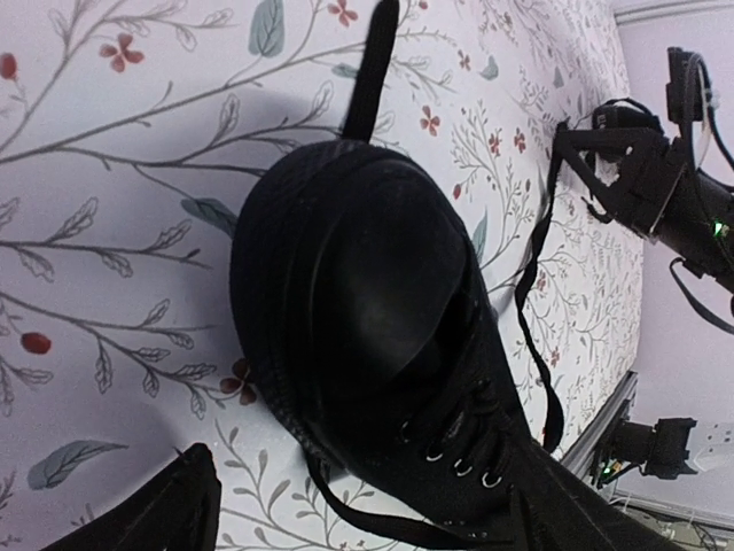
The camera is separated from the point at (x=645, y=158) by 7.8 inches.
Of the point at (x=132, y=115) and the point at (x=459, y=72), the one sitting further away is the point at (x=459, y=72).
The camera depth at the point at (x=366, y=423) is 3.7 inches.
